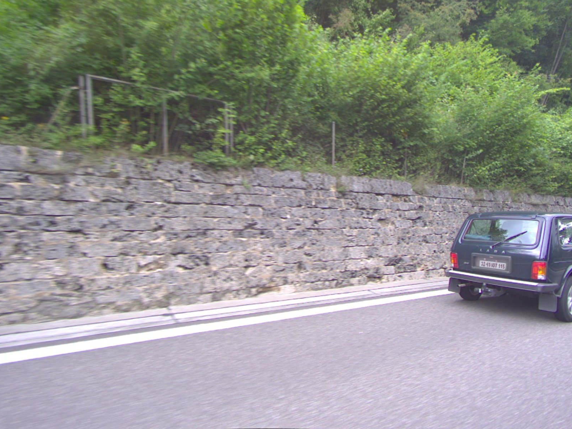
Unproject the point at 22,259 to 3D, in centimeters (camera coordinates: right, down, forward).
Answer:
(-345, 57, 445)

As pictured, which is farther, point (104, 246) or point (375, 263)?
point (375, 263)

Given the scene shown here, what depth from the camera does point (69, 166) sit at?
5038 mm

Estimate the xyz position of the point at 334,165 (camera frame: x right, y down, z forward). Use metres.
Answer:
(1.09, -1.06, 8.00)

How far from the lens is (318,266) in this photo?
701 centimetres

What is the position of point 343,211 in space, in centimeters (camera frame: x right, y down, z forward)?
(123, -6, 772)

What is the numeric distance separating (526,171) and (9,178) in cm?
1487

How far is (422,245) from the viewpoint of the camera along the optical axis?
18.0 ft

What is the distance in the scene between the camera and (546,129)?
13.9m

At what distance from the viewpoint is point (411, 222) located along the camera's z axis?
29.3 ft

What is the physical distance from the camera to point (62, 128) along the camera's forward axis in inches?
201

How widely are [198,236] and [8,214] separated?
2593 millimetres

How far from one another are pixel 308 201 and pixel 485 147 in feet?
24.8

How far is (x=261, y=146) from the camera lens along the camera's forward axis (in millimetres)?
7128

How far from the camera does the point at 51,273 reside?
4605 mm

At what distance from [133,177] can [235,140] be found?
2211mm

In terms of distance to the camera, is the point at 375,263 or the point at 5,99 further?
the point at 375,263

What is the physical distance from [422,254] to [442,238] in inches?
15.5

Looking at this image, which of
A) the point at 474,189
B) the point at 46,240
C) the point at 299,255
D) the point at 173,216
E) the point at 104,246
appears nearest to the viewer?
the point at 46,240

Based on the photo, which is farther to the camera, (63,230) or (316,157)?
(316,157)

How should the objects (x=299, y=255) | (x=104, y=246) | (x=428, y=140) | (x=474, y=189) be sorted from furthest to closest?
1. (x=474, y=189)
2. (x=428, y=140)
3. (x=299, y=255)
4. (x=104, y=246)

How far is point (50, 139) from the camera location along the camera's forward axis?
5.08m

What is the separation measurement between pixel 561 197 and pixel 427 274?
41.1 feet
